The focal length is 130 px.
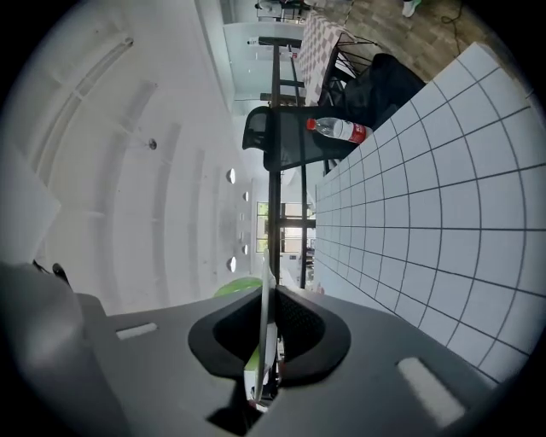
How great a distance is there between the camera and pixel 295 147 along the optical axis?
2.111 feet

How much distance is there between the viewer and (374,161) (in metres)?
0.274

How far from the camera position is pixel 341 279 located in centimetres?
42.2

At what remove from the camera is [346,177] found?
0.414m

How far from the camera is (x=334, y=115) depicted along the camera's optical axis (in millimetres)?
557

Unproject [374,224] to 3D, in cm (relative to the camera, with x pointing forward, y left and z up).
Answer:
(29.0, -26.3, -0.7)

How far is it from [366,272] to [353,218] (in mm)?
174

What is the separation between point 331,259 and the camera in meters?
0.515

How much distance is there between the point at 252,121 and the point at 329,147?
0.484m

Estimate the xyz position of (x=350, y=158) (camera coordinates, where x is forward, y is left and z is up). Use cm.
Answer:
(38.5, -26.5, 22.0)

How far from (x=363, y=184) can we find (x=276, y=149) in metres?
0.508

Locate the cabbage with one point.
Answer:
[237,287]

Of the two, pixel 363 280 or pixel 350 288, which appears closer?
pixel 363 280

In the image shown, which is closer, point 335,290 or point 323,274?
point 335,290

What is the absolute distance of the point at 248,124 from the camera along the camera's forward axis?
2.193ft

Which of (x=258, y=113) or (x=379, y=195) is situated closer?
(x=379, y=195)

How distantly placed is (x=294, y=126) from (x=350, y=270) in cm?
79.0

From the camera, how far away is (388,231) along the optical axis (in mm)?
240
